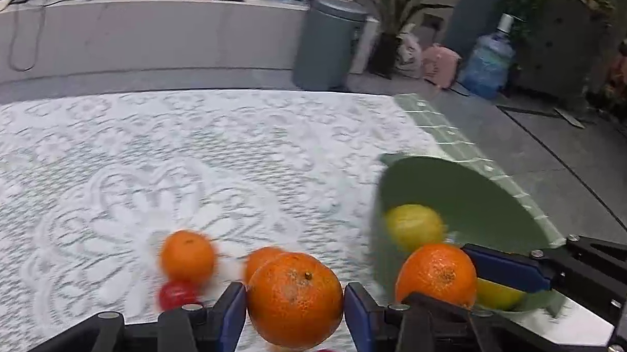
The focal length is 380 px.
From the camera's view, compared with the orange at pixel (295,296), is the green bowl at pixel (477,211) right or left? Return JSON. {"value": "right"}
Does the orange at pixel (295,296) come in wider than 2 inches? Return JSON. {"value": false}
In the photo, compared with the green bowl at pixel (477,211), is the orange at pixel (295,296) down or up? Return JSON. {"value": "down"}
